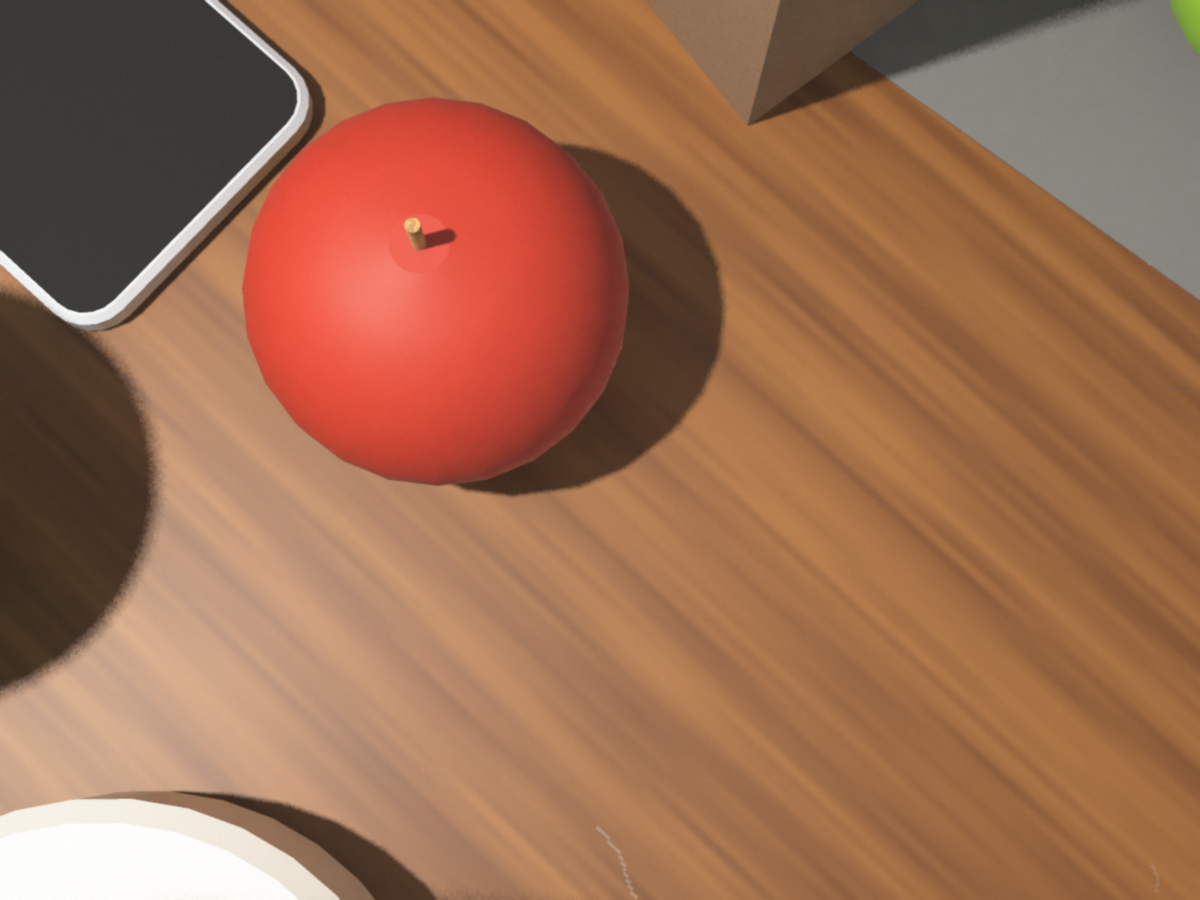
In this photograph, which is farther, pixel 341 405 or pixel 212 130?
pixel 212 130

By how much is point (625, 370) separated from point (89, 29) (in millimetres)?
132

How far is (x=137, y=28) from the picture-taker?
335 mm

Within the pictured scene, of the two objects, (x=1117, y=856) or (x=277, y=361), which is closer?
(x=277, y=361)

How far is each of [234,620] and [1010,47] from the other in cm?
20.2

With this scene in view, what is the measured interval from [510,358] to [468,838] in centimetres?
10.3

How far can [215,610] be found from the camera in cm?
32.4

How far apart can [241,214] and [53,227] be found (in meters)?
0.038

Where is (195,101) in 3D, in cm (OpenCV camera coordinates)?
(-8.3, -7.2, 33.2)

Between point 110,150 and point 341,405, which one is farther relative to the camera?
point 110,150

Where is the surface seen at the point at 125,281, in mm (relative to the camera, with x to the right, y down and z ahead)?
(-96, -34, 326)

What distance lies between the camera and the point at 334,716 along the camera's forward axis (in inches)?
12.61

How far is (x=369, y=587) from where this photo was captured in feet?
1.064

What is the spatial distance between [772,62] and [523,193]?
67 mm

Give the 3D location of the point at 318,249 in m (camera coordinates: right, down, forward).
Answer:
(-0.047, -0.034, 0.271)

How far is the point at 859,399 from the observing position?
331 mm

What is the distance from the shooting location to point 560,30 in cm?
34.4

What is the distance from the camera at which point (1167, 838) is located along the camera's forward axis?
31.7cm

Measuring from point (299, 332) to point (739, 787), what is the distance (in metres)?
0.125

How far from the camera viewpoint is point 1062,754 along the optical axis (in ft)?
1.048

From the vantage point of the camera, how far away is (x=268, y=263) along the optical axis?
0.278 meters
